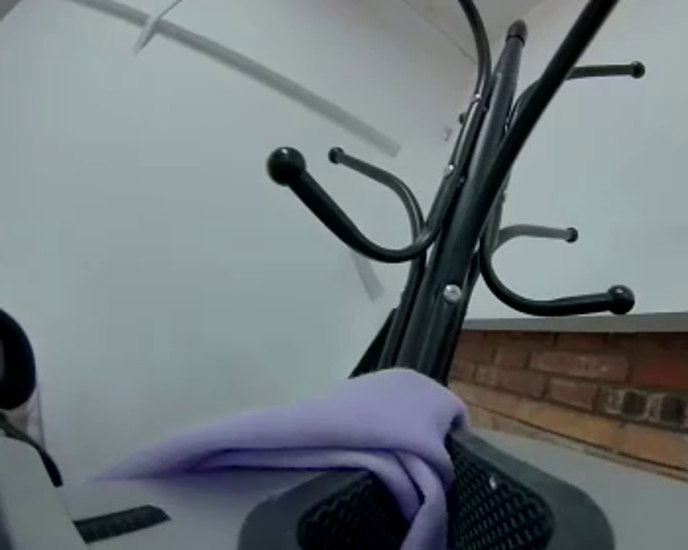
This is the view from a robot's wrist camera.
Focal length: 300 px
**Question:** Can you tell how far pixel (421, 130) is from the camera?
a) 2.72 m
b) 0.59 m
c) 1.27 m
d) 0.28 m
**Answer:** c) 1.27 m

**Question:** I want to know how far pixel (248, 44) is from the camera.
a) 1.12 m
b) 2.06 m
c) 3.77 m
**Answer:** a) 1.12 m

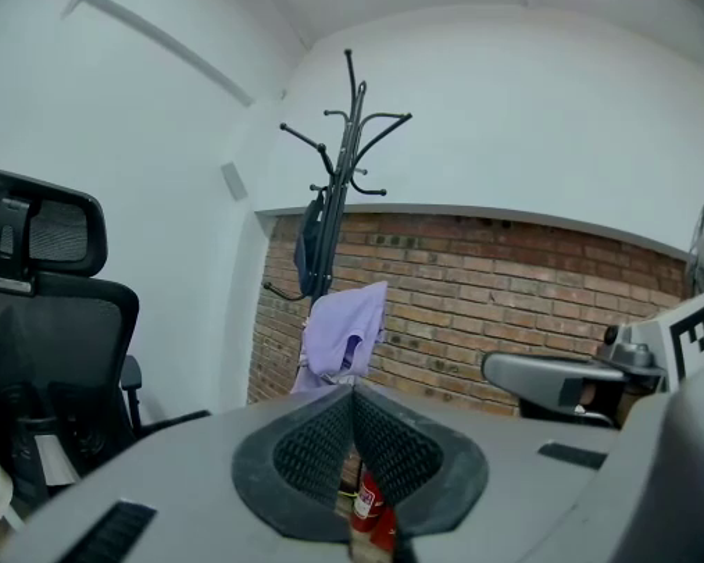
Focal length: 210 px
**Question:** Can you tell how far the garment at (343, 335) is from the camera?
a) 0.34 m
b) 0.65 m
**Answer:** a) 0.34 m

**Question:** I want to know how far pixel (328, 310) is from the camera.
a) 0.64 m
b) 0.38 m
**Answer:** b) 0.38 m

